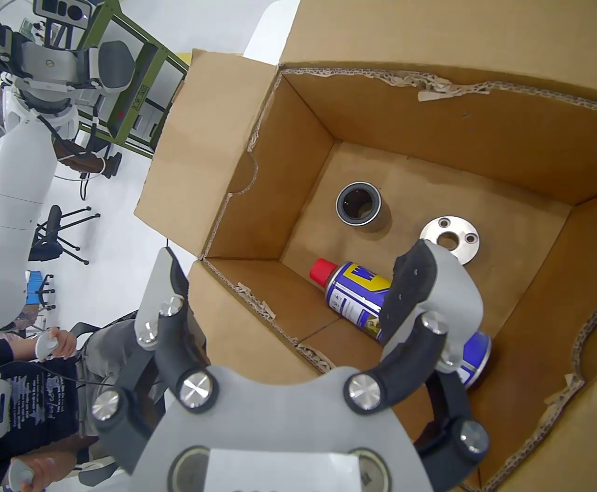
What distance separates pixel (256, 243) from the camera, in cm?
31.8 cm

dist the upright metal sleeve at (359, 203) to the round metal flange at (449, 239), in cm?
11.3 cm

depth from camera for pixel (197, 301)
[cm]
25.0 cm

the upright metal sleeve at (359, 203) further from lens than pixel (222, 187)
Yes

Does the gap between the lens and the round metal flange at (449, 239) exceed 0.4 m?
No

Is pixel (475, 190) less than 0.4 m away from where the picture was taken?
Yes

